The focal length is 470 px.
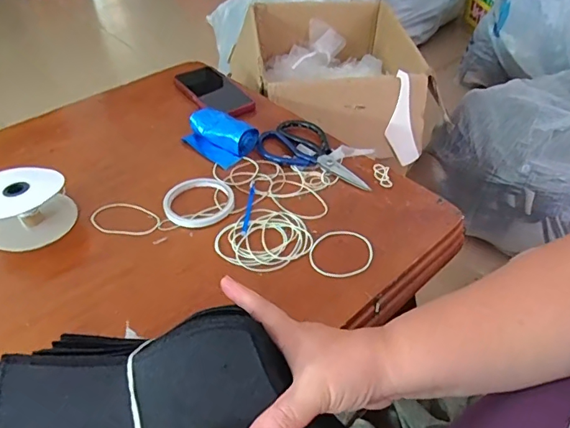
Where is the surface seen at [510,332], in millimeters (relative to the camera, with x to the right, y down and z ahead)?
(149, 79, 302)

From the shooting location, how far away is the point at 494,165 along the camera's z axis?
93.1 cm

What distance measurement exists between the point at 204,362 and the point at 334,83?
671 mm

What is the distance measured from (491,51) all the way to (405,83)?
0.89 metres

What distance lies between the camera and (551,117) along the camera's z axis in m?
0.94

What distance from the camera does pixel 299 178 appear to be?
65.6 centimetres

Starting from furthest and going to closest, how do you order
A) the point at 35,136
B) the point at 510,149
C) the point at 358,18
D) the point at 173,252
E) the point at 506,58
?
the point at 506,58, the point at 358,18, the point at 510,149, the point at 35,136, the point at 173,252

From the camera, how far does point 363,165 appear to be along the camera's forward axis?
2.228 ft

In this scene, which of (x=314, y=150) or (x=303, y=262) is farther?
(x=314, y=150)

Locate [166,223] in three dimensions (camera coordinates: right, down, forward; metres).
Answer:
(-0.148, 0.012, 0.596)

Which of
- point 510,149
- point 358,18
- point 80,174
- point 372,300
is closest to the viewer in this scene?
point 372,300

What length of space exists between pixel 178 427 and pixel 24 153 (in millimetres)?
573

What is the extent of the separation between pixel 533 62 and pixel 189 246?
50.14 inches

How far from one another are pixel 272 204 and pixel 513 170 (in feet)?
1.82

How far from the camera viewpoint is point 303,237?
57.2cm

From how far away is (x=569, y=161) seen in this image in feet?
3.01

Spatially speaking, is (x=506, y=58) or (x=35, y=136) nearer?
(x=35, y=136)

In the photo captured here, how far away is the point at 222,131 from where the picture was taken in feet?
2.28

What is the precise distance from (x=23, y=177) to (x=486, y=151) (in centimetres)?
83.1

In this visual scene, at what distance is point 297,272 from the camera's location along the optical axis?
1.739 ft

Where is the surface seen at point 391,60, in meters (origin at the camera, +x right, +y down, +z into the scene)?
(0.251, -0.363, 1.089)

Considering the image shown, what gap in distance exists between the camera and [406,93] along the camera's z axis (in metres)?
0.89

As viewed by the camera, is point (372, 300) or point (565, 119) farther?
point (565, 119)
